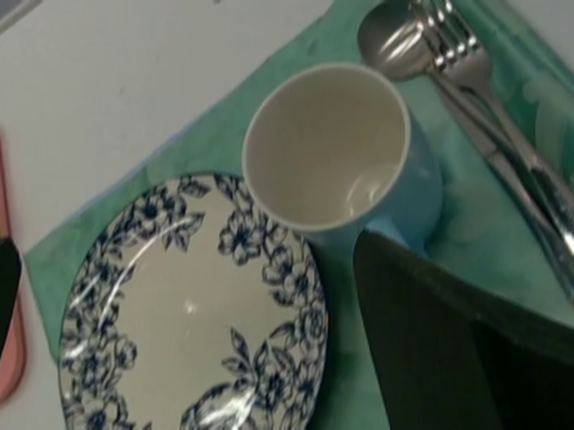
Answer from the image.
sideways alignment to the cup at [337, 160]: right 8 centimeters
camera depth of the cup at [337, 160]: 32 centimeters
